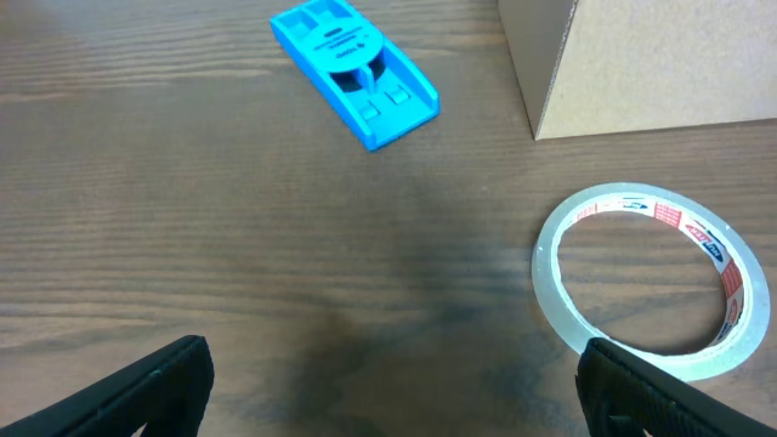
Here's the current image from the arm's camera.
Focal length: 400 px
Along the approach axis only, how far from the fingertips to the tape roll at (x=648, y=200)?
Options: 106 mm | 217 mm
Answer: 106 mm
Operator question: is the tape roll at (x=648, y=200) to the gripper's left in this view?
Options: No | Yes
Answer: No
